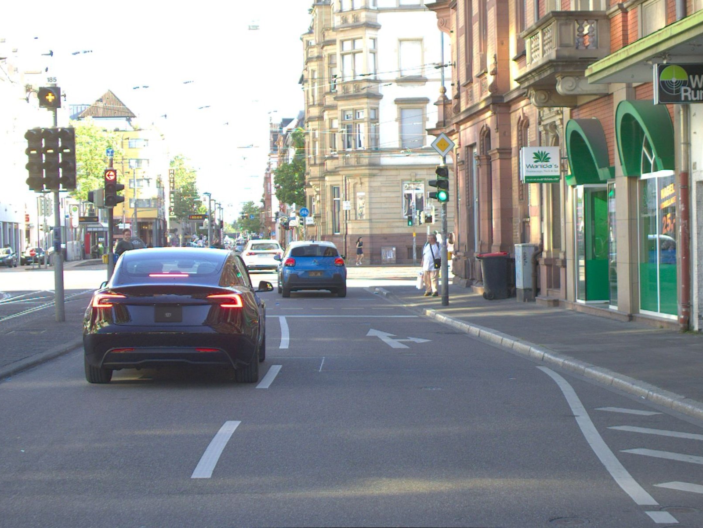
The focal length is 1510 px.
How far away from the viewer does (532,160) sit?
1396 inches

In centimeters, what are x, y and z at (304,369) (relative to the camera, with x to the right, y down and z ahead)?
(-57, 126, 1807)

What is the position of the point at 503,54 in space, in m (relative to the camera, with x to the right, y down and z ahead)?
(3.77, -5.16, 37.33)

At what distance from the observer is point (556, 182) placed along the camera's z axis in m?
29.4

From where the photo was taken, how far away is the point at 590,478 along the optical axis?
9738 millimetres

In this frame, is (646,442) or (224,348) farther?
(224,348)

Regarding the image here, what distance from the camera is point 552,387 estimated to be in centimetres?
1572

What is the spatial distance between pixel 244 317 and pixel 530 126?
21.3 meters

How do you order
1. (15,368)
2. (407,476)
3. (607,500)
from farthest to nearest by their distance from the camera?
(15,368) > (407,476) > (607,500)

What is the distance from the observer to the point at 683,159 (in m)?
22.5

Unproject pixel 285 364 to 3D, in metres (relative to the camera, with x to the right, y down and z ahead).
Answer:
(-0.82, 1.25, 18.76)

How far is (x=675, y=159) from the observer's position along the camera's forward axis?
22.6 metres

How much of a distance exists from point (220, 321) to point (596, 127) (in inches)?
530

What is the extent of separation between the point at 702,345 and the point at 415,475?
35.3ft

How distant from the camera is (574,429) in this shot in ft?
40.1

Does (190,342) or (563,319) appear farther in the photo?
(563,319)

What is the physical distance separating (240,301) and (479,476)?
19.1 ft

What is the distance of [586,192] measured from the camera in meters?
29.2

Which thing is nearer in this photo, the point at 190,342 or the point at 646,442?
the point at 646,442

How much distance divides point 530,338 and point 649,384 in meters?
6.95

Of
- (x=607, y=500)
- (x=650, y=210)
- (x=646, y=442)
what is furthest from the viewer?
(x=650, y=210)

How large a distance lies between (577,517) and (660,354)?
10.7 m

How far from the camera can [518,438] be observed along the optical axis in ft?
38.4
